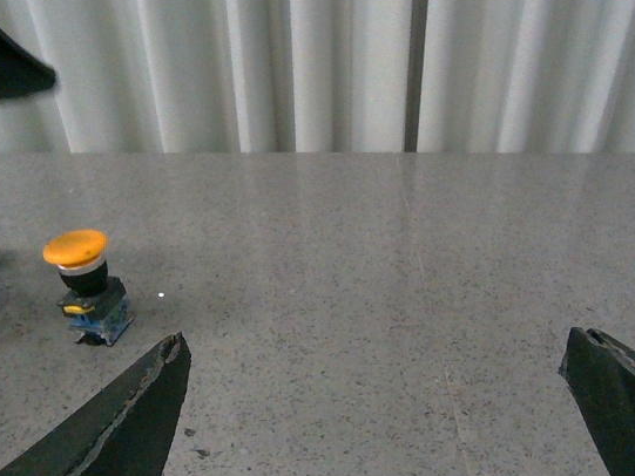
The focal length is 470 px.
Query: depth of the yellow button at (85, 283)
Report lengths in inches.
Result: 12.1 inches.
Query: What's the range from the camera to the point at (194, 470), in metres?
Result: 0.250 metres.
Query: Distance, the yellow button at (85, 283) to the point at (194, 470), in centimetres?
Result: 14.1 centimetres.
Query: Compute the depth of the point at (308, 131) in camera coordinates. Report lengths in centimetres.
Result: 69.0 centimetres.
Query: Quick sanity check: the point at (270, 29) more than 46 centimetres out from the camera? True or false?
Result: True.
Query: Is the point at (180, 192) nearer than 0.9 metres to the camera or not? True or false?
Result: True.
